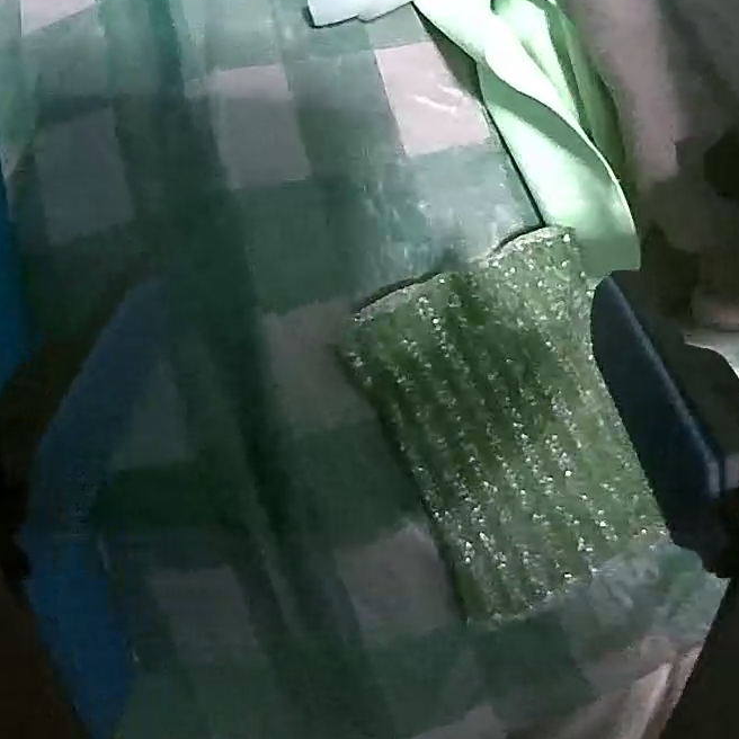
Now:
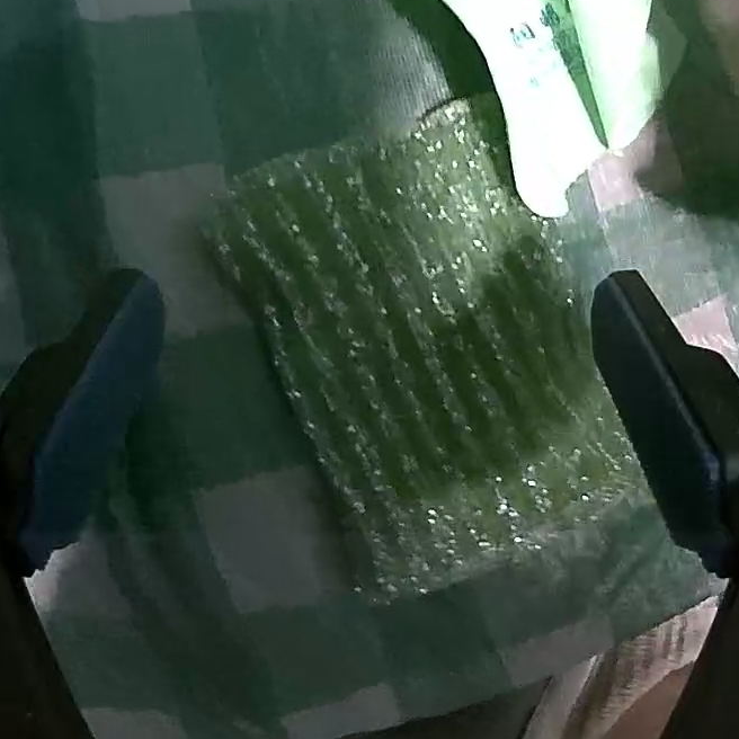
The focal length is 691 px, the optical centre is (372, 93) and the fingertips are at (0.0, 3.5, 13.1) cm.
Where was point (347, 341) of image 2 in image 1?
[456, 426]
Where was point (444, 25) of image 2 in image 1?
[510, 171]
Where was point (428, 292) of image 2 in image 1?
[515, 384]
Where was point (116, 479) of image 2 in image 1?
[267, 547]
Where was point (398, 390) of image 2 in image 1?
[495, 461]
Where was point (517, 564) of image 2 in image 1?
[593, 592]
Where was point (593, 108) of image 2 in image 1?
[631, 223]
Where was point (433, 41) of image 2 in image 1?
[502, 185]
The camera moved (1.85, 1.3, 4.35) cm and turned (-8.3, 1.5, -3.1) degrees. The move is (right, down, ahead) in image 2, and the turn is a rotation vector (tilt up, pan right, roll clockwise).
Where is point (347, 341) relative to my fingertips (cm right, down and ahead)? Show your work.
Same point in image 1: (456, 426)
Lens distortion: too large to triangulate
Estimated depth ≈ 13.6 cm
Right of the camera ≈ -0.5 cm
Down from the camera ≈ 5.1 cm
From the fingertips = (right, down, depth) - fingertips = (-0.5, 5.1, 13.6) - (0.0, 3.5, 13.1) = (-0.5, 1.6, 0.5) cm
Between the fingers? maybe
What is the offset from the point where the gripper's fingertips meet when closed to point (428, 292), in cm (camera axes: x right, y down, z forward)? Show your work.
Same point in image 1: (515, 384)
Lens distortion: too large to triangulate
Estimated depth ≈ 14.0 cm
Right of the camera ≈ 1.2 cm
Down from the camera ≈ 4.2 cm
From the fingertips = (right, down, depth) - fingertips = (1.2, 4.2, 14.0) - (0.0, 3.5, 13.1) = (1.2, 0.7, 0.9) cm
Between the fingers? maybe
